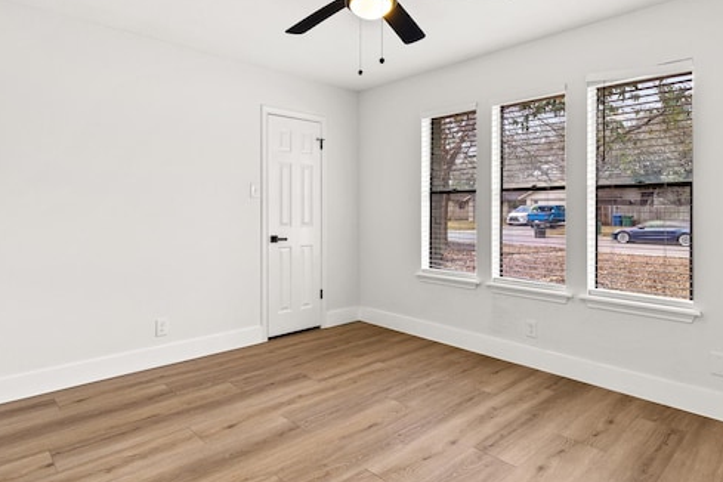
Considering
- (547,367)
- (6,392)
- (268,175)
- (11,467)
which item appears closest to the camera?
(11,467)

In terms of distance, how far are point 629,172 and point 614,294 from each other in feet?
2.88

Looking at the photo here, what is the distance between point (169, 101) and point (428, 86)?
95.1 inches

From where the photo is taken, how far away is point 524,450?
2561 millimetres

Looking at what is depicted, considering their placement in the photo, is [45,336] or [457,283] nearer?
[45,336]

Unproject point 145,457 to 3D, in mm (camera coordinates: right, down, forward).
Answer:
(-1128, 1120, 2425)

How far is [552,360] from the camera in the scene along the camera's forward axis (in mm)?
3691

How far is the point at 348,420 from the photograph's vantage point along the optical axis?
2.88 meters

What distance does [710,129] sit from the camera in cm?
288

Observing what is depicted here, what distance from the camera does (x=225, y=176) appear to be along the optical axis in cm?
409

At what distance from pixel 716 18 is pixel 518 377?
8.93ft

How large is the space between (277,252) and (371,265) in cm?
117

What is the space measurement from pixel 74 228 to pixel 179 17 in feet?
5.59

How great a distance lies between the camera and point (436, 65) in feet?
14.0

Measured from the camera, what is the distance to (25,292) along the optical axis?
3.08m

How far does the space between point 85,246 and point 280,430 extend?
6.49 feet

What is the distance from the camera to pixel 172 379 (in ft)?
11.4

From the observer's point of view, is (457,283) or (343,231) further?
(343,231)

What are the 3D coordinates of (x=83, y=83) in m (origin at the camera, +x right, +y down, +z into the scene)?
(-2.04, -1.16, 3.23)

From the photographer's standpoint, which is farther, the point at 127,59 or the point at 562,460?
the point at 127,59

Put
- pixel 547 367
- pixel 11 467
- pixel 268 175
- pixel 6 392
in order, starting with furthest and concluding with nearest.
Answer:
pixel 268 175 → pixel 547 367 → pixel 6 392 → pixel 11 467

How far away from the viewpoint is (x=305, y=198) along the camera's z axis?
476 centimetres

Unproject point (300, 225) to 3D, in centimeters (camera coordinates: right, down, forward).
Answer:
(-64, -17, 474)
